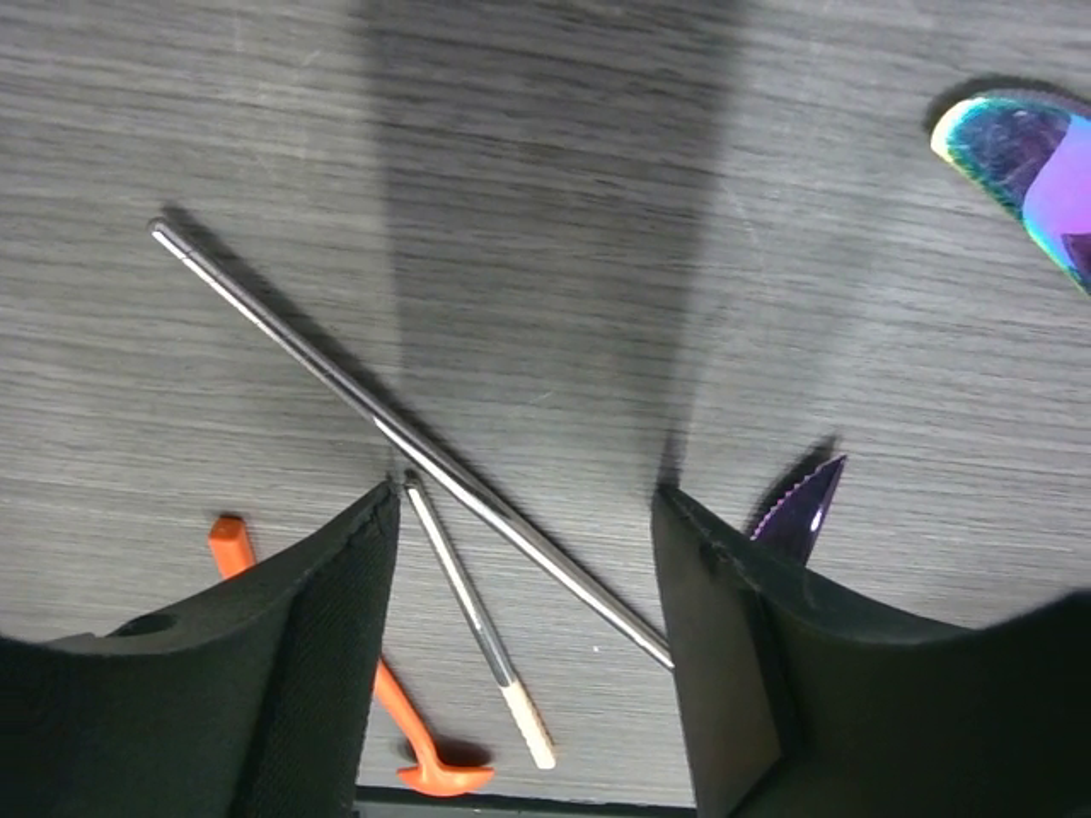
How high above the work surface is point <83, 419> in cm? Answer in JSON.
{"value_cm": 0.0}
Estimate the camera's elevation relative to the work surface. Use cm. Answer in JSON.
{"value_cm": 9.0}
